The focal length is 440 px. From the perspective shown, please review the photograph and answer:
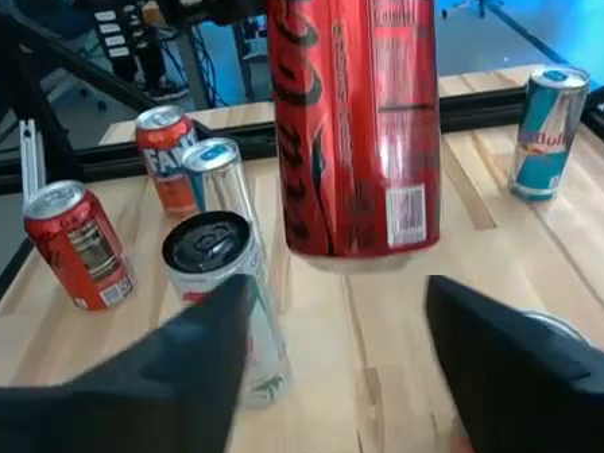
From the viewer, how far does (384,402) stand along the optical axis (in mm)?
332

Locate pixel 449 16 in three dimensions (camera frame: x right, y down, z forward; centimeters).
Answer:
(118.4, -168.2, 346.2)

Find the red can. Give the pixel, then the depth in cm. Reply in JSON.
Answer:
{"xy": [353, 119], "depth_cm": 14.6}

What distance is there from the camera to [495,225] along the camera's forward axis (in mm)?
461

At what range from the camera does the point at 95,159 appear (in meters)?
0.68

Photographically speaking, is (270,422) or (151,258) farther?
(151,258)

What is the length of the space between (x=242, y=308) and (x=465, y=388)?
4.7cm

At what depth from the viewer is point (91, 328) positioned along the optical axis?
43.1 cm

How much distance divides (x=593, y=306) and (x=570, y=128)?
0.17 m

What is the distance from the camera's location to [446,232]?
0.46m

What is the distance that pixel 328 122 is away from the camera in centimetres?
14.8

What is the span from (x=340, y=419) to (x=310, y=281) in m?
0.14

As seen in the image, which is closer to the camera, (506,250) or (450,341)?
(450,341)

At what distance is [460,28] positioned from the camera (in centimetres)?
321.4

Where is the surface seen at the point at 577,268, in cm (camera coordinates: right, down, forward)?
(25.7, 4.0, 40.2)

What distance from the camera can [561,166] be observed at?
0.45 metres

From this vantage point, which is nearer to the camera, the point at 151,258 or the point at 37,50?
the point at 151,258

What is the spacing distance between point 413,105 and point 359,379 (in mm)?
261
